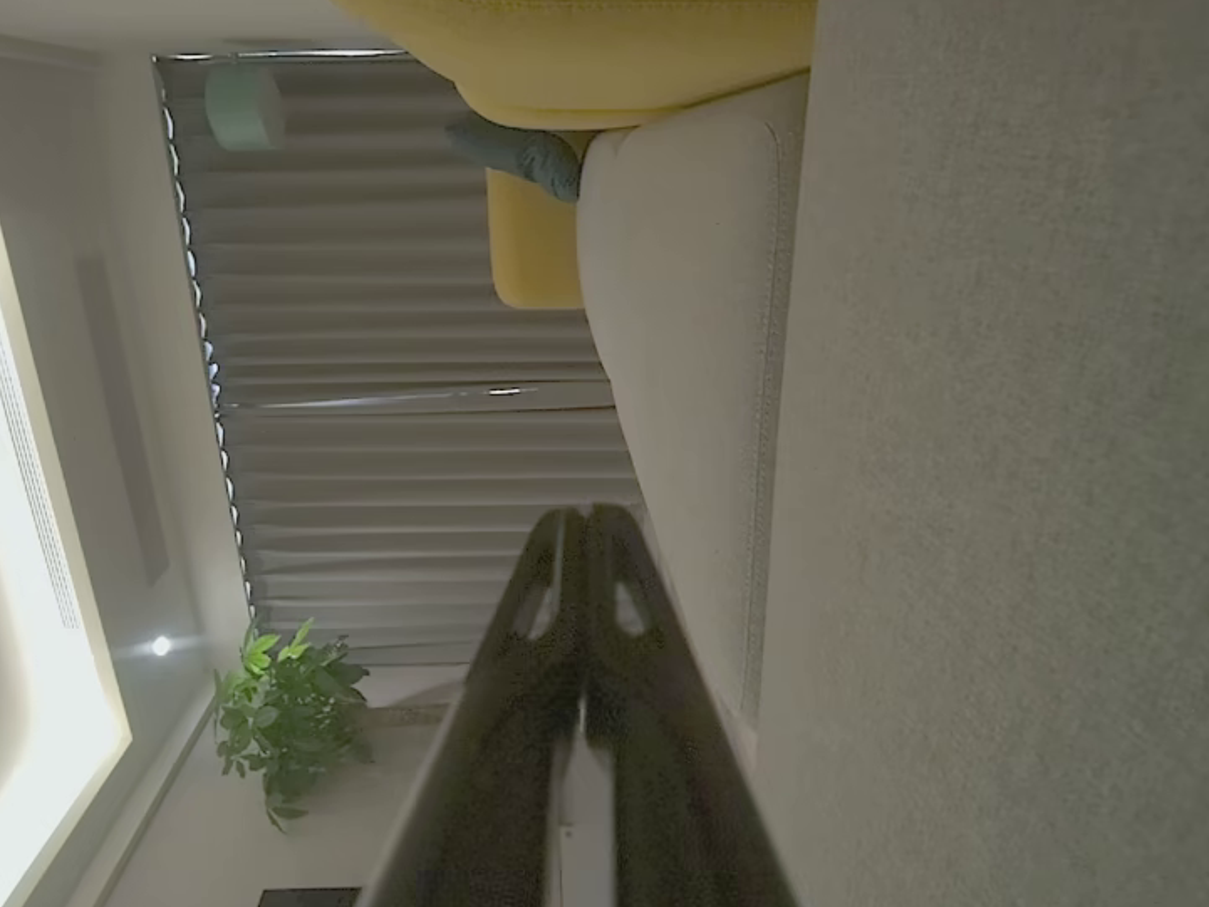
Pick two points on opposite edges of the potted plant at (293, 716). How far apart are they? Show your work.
Real size ≈ 65.9 cm
Endpoints: (241, 654), (335, 765)
Size in the image = sqrt((335 - 241)^2 + (765 - 654)^2) = 145 px
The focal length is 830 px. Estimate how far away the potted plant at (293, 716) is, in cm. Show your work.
Depth = focal length * real size / size in the image = 830 * 65.9 / 145 = 377.2 cm
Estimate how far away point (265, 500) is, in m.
4.109
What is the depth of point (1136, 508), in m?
0.160
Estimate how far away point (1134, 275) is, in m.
0.159
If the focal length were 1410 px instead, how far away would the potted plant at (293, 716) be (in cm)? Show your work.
Depth = focal length * real size / size in the image = 1410 * 65.9 / 145 = 640.8 cm
